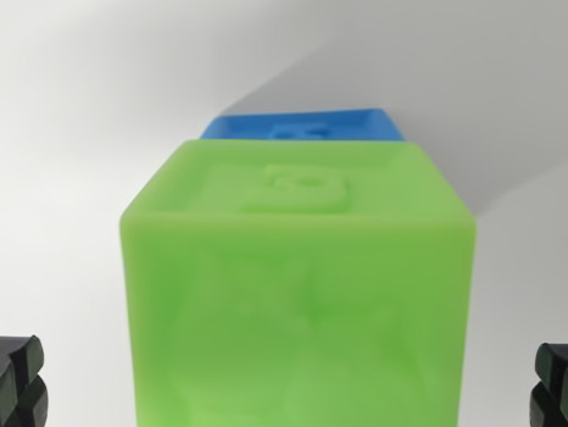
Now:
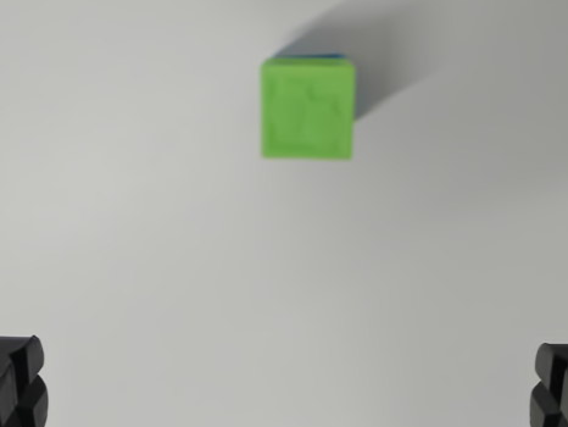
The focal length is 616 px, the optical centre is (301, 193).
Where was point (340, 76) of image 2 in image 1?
[418, 247]
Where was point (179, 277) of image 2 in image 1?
out of view
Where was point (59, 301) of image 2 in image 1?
out of view
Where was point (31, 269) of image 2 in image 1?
out of view
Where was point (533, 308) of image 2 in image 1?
out of view
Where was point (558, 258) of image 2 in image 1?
out of view
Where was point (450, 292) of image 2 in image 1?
out of view
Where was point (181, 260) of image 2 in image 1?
out of view
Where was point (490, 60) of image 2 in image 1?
out of view
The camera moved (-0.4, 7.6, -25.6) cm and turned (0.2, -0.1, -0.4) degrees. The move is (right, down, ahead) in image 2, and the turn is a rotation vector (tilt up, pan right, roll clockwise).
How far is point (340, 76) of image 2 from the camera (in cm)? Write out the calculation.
Match in image 1: (418, 247)
Lens distortion: small
With the camera's turn undone = (418, 247) rotated by (-0.2, 0.1, 0.4) degrees = (419, 250)
Parallax in y = 250 - 76 = 174 px
Pixels from centre = 250 - 193 = 57 px
Depth = (focal length × move down - pixels from centre × move ahead) / parallax = (616 × 7.6 - 57 × (-25.6)) / 174 = (4681.6 - (-1459.2)) / 174 = 6140.8 / 174 = 35.3 cm
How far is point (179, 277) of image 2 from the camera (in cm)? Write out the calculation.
Match in image 1: out of view, so can't triangulate
Estimated depth ≈ 50.3 cm
